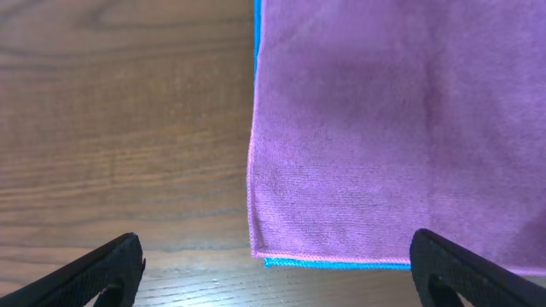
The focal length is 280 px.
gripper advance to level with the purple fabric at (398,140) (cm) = 13.0
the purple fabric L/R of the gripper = right
